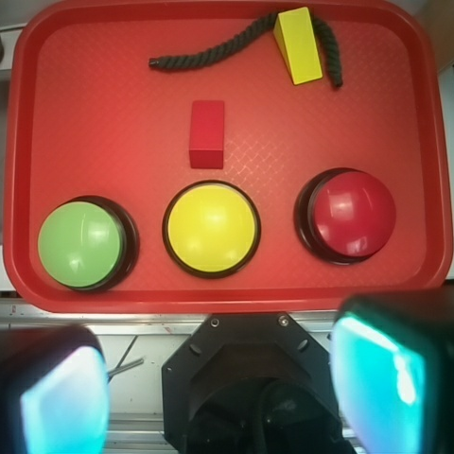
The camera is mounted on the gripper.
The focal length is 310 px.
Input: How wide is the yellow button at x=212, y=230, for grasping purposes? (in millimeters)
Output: 78 mm
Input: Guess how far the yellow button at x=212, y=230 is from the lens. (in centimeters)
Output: 25.2 cm
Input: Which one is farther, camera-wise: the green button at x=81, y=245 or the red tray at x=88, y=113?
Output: the red tray
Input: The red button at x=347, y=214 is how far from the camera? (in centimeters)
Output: 25.5 cm
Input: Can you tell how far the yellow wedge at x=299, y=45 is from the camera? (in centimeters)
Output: 28.2 cm
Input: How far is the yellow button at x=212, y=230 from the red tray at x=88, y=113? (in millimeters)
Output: 167 mm
